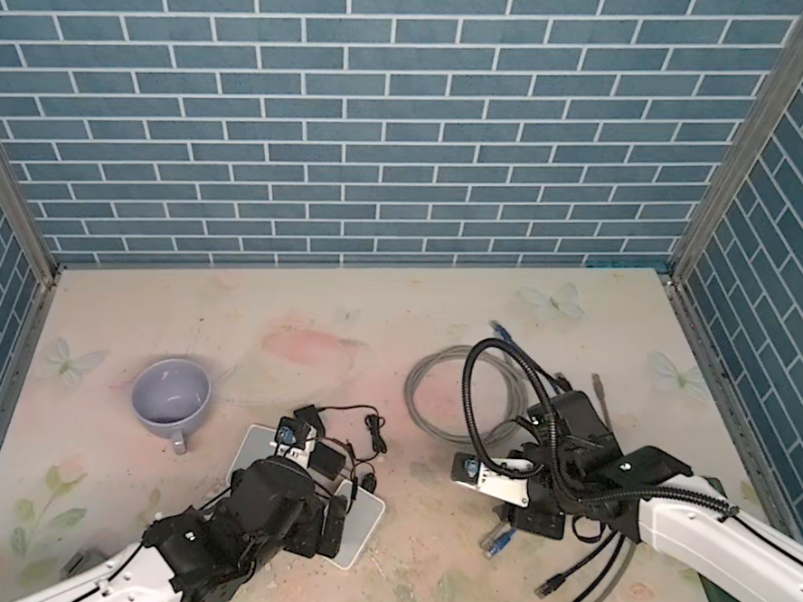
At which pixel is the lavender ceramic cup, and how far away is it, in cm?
(169, 395), 102.8 cm
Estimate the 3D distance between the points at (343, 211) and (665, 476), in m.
0.74
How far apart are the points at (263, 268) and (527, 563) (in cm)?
69.7
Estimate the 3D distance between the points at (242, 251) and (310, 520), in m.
0.65
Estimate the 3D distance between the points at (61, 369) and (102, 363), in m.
0.07
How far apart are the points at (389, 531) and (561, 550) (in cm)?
23.3
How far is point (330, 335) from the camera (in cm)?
114.0
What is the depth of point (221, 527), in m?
0.63
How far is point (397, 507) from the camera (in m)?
0.94
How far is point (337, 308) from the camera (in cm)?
118.4
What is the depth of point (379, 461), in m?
0.98
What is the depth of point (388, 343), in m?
1.14
